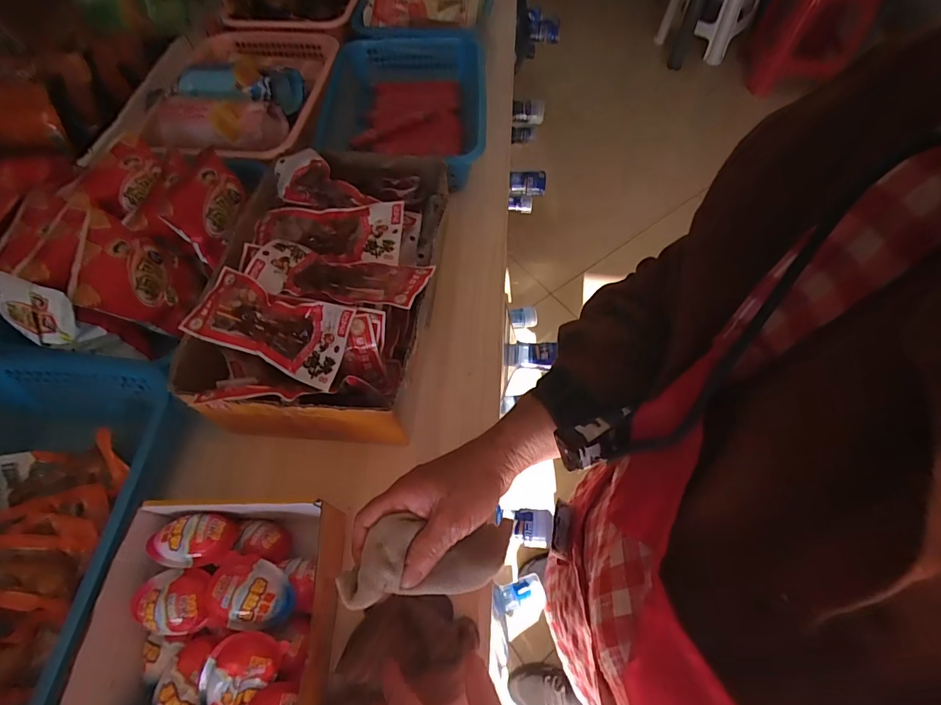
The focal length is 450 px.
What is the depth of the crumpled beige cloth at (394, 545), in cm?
35.0
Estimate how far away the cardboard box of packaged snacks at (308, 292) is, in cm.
54.0
